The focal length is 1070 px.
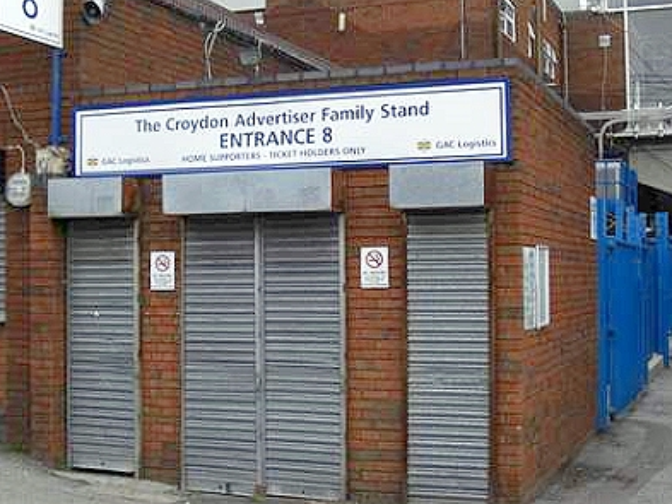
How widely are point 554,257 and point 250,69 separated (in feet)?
17.1

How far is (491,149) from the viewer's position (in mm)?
8122

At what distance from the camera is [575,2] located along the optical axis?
38836mm

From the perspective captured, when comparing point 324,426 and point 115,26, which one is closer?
point 324,426

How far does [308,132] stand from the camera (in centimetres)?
867

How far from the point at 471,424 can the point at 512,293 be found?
1.06 metres

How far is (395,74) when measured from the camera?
8500 millimetres

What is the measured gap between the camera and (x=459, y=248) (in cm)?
832

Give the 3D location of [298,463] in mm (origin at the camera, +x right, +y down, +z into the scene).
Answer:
(-307, 1726, 8765)

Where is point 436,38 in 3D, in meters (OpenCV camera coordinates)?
(2.89, -6.12, 30.70)

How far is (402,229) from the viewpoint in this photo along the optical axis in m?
8.47

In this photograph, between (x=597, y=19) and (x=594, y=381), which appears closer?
(x=594, y=381)

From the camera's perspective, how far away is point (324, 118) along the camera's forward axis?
8626mm

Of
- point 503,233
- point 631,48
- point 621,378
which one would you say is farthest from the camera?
point 631,48

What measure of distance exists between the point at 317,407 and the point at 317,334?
0.59m

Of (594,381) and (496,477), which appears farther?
(594,381)

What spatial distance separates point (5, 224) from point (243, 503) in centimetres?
362

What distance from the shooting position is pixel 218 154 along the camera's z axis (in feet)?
29.5

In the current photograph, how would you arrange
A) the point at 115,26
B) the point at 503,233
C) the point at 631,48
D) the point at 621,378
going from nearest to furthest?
the point at 503,233 → the point at 115,26 → the point at 621,378 → the point at 631,48

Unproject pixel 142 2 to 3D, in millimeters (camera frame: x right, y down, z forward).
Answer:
(-1946, -2514, 10769)

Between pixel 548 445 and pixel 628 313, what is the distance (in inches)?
233

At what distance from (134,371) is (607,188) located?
282 inches

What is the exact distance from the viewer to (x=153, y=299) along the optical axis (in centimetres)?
929
